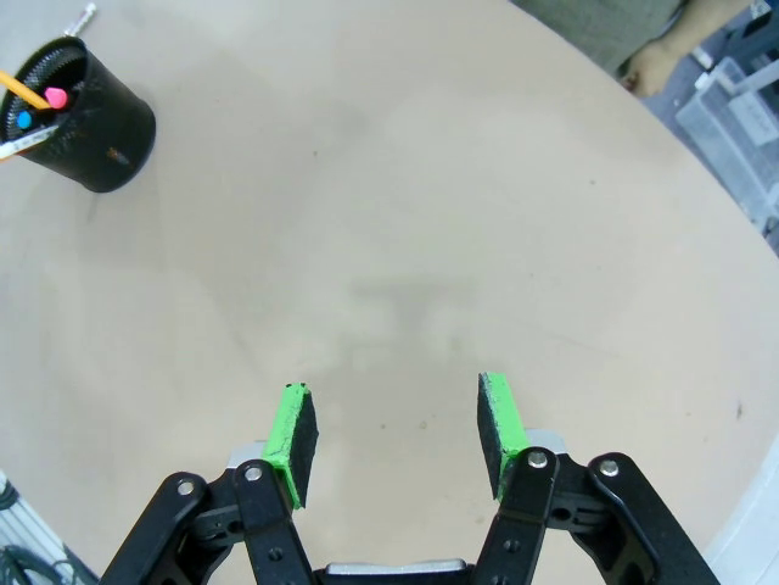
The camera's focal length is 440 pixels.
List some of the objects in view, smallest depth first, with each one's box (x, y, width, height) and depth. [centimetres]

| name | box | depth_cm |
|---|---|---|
| black mesh pen holder | [0, 38, 156, 155] | 22.4 |
| white pen | [63, 2, 34, 35] | 28.3 |
| clear plastic bin | [677, 57, 102, 175] | 122.1 |

